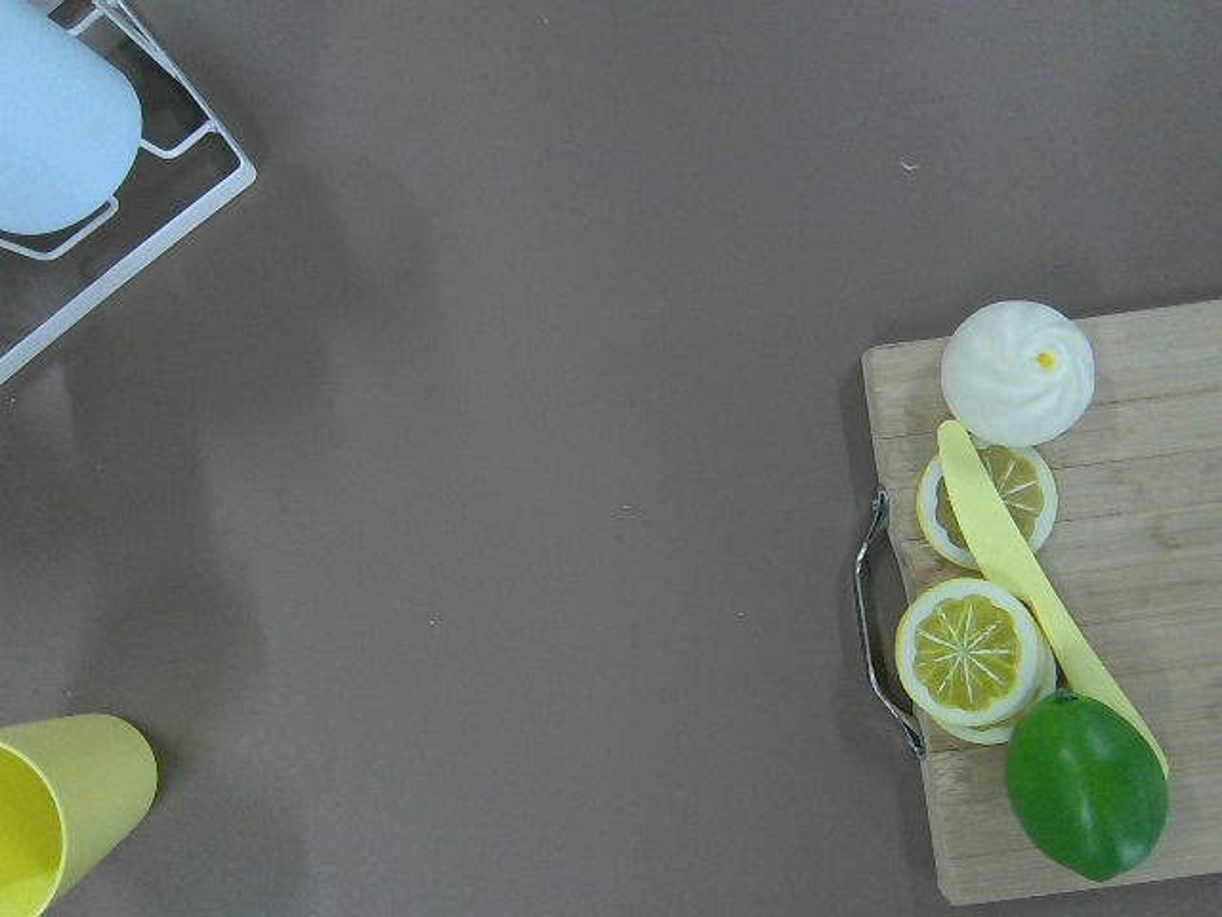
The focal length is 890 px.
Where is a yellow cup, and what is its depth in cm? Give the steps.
Location: (79, 774)
Edge pixels: (78, 717), (78, 879)
Span in pixels = 879 - 717 = 162 px
Real span: about 6.5 cm
Distance = focal length * real span / span in pixels = 890 * 6.5 / 162 = 35.7 cm
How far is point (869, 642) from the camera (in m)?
0.389
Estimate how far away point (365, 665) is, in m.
0.395
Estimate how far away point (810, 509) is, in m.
0.393
